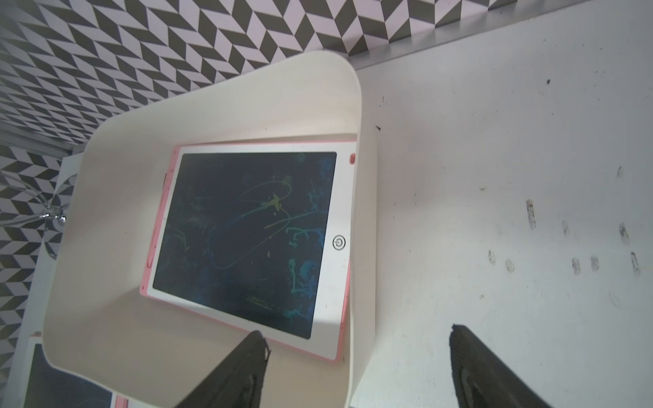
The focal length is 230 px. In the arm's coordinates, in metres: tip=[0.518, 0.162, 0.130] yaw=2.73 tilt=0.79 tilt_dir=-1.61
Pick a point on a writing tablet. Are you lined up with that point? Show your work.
Writing tablet: pixel (243, 239)
Going straight down, the gripper lands at: (384, 307)
Gap right in the picture ~ -0.145 m
Gap up in the picture ~ 0.059 m
Picture right, in the arm's axes = (cos(yaw), sin(yaw)) = (cos(2.73), sin(2.73)) = (-0.916, 0.400)
Picture up, in the arm's axes = (-sin(yaw), cos(yaw)) = (-0.400, -0.916)
Move = gap right * picture right + gap up * picture up = -0.145 * (-0.916, 0.400) + 0.059 * (-0.400, -0.916) = (0.109, -0.112) m
Goal = tip + move = (0.518, 0.162) + (0.109, -0.112) = (0.627, 0.050) m
Distance to move = sqrt(0.109**2 + (-0.112)**2) = 0.156 m
Lined up (within 0.02 m)? 0.156 >= 0.02, so no
